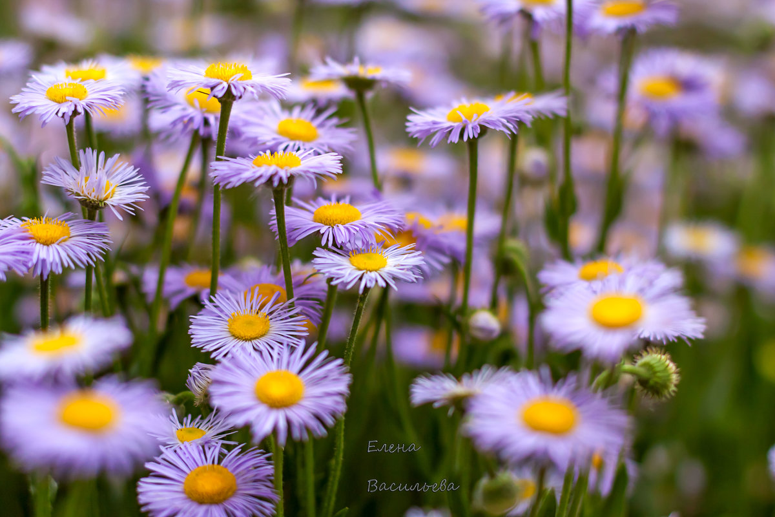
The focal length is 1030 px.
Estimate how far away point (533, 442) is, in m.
0.247
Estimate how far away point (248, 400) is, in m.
0.273
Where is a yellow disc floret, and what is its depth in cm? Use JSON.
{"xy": [279, 388], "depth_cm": 27.7}
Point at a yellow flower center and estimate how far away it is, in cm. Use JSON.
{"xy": [88, 411], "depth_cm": 23.4}
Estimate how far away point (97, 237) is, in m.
0.315
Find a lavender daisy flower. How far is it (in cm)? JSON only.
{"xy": [544, 421], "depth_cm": 25.5}
